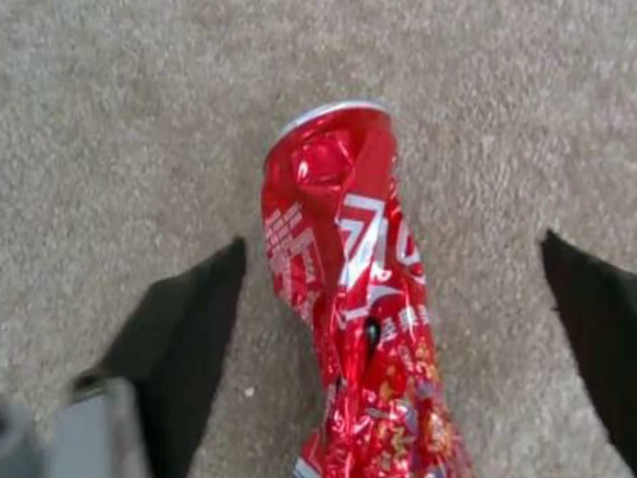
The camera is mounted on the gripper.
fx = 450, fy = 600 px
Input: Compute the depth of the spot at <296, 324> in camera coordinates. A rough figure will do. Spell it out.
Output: Nineteen centimetres.
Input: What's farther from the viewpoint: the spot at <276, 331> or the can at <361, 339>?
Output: The spot at <276, 331>.
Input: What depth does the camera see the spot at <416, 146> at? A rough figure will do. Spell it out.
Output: Twenty-two centimetres.
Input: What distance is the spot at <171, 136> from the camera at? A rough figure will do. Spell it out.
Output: Twenty-two centimetres.
